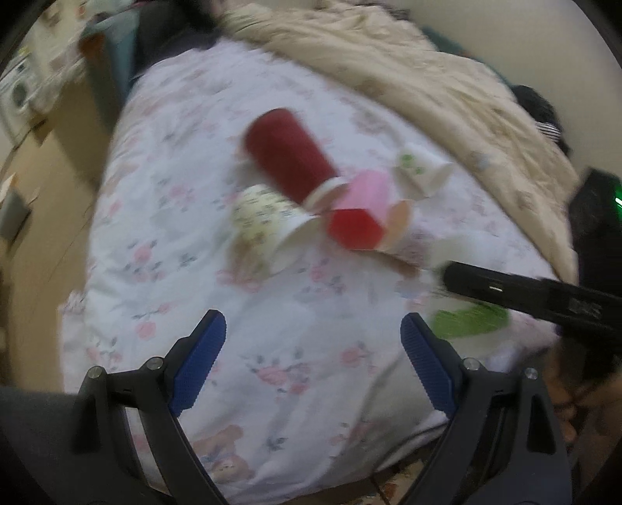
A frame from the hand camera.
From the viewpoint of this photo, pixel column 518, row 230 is 37.5cm away.
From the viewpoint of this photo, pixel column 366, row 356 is 22.6cm away.
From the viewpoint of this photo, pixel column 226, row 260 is 23.9cm away.
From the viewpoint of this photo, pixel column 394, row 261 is 28.7cm away.
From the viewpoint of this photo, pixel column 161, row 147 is 28.8cm away.
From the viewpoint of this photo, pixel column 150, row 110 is 29.6cm away.
